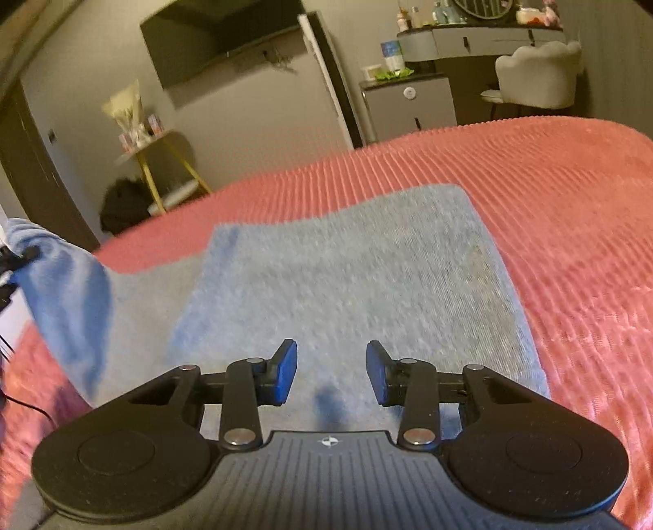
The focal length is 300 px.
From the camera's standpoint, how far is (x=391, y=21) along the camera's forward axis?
4.169 feet

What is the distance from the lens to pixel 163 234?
0.532 metres

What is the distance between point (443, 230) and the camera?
9.99 inches

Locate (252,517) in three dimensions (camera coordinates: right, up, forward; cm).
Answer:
(-1.3, -4.1, 3.8)

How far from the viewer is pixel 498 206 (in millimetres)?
285

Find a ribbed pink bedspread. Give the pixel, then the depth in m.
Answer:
(551, 212), 0.251 m

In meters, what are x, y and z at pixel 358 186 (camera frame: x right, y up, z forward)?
(0.039, 0.125, 0.404)

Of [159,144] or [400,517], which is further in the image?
[159,144]

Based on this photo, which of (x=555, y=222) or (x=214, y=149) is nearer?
(x=555, y=222)

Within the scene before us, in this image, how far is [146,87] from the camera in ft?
5.152

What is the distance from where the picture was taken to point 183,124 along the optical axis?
1810 millimetres

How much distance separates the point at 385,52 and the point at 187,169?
156.0 centimetres

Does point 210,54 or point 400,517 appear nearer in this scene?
point 400,517

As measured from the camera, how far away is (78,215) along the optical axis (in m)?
2.176

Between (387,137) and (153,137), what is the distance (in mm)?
1449

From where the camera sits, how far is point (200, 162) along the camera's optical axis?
2.007m

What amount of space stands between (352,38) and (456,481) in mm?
1968

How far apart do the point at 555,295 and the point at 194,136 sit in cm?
230.8
